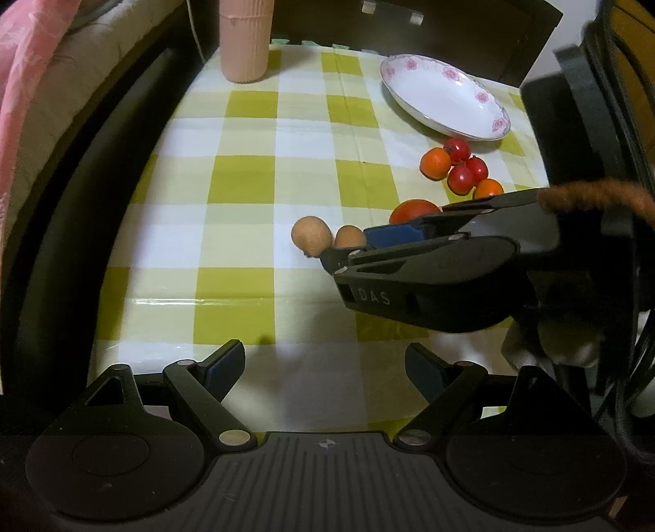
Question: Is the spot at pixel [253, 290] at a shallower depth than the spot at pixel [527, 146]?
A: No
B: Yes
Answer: B

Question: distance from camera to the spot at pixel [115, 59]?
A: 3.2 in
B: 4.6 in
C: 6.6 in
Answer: C

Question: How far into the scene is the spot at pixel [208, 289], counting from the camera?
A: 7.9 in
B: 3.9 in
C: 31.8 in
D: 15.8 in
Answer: A

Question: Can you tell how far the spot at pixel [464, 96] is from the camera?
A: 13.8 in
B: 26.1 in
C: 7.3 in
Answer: A

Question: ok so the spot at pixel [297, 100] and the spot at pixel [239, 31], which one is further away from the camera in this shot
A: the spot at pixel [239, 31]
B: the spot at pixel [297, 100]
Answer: B

